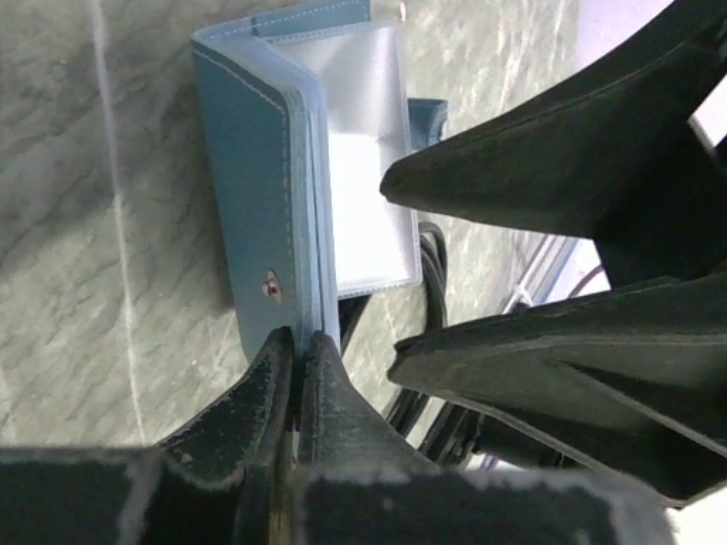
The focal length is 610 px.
### The point at (106, 227) — depth?
(a) 34.7 centimetres
(b) 16.9 centimetres
b

### The point at (4, 115) — depth?
(a) 22.9 centimetres
(b) 13.7 centimetres
(c) 8.2 centimetres
(d) 4.9 centimetres
b

### The point at (264, 416) — depth?
(a) 38.2 centimetres
(b) 18.6 centimetres
(c) 9.0 centimetres
c

### The point at (666, 382) — depth?
(a) 3.5 centimetres
(b) 7.0 centimetres
(c) 14.1 centimetres
(d) 1.7 centimetres
c

